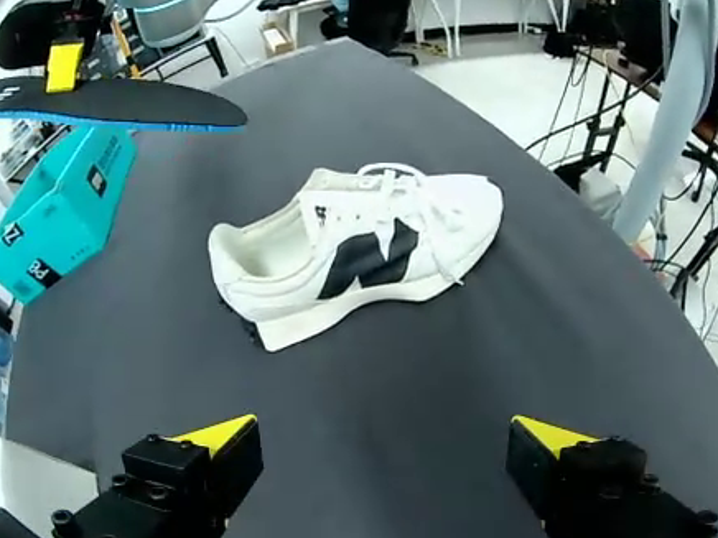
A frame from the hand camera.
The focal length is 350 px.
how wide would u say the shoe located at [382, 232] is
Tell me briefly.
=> Roughly 121 millimeters.
